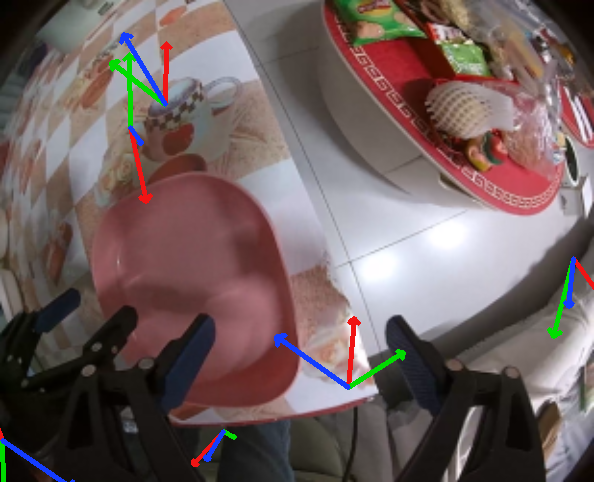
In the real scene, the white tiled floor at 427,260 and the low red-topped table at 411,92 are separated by five hundred thirty-eight millimetres, point to point.
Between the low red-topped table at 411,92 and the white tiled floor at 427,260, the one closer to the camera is the low red-topped table.
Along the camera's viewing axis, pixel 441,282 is six hundred fifty-one millimetres out.
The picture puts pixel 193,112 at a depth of one hundred eleven millimetres.
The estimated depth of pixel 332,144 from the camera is six hundred twenty millimetres.
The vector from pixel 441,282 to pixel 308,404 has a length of seven hundred seven millimetres.
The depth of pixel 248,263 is one hundred twenty-three millimetres.
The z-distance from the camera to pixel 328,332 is one hundred twenty-five millimetres.
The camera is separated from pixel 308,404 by one hundred thirty-five millimetres.
